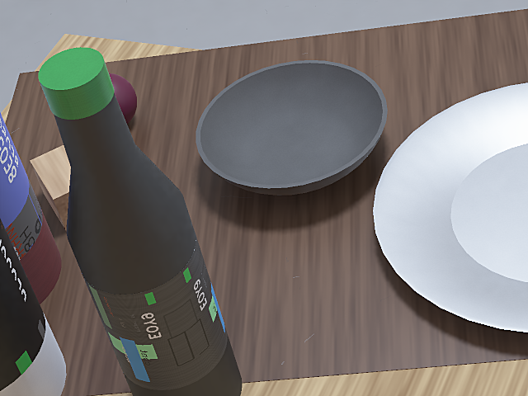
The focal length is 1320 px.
(1) Checking: how far is the bottle near (135, 242) from my camera right now? In centimetres, please. Tell me briefly.
Solution: Relative to the camera, the bottle near (135, 242) sits at a depth of 62.0 centimeters.
(2) Depth estimate for the point at (203, 168), please. In centimetres, please. Tell me briefly.
Solution: The distance from the camera to the point at (203, 168) is 87.3 centimeters.
(3) Compute the norm of the vector from the bowl near (292, 127) to the bottle near (135, 242). In centimetres, please. Tell me briefly.
Solution: The bowl near (292, 127) and the bottle near (135, 242) sit about 28.0 centimeters from each other.
